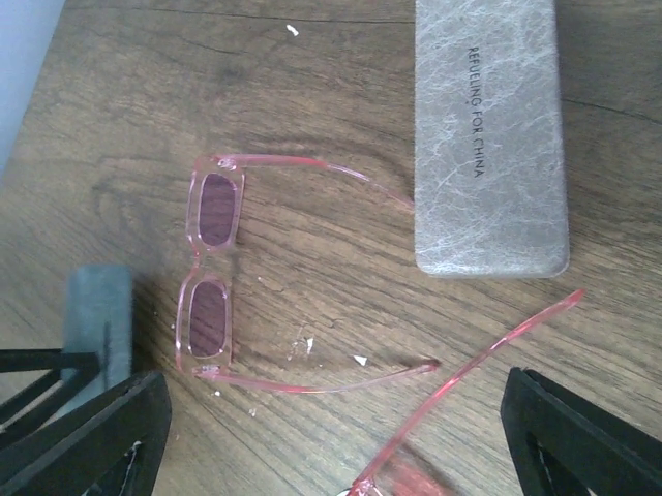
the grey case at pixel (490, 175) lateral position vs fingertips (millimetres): 71 right
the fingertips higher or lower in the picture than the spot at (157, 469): higher
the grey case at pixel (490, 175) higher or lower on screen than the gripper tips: higher
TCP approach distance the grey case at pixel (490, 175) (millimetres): 110
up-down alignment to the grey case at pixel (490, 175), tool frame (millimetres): 24 up
